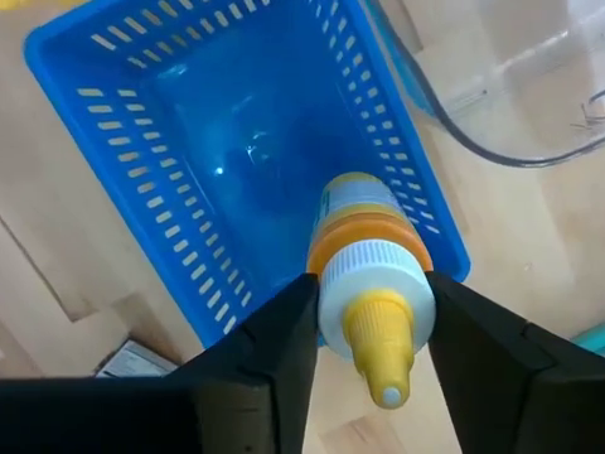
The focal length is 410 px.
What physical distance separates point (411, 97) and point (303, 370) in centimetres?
16.1

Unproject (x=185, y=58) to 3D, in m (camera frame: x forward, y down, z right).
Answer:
(0.198, -0.079, -0.054)

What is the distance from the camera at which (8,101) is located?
21.1 centimetres

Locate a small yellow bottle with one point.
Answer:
[361, 240]

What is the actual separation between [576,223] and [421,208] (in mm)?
105

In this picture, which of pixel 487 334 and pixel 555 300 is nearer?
pixel 487 334

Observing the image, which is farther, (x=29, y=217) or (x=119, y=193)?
(x=29, y=217)

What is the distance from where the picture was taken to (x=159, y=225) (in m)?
0.17

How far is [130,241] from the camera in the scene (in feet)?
0.74

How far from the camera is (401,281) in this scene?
0.293ft

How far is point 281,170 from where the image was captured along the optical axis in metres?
0.21

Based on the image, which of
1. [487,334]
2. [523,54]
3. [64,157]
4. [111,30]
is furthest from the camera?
[64,157]

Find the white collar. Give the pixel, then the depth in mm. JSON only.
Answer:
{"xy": [333, 289], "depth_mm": 91}

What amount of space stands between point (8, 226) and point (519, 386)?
0.25 metres

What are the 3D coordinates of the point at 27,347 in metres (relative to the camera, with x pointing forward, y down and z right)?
(0.242, 0.067, -0.152)

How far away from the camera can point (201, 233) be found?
0.20 meters

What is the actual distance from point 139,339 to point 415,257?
187mm

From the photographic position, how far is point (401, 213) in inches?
4.97

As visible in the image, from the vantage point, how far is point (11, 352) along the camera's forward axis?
0.24 meters
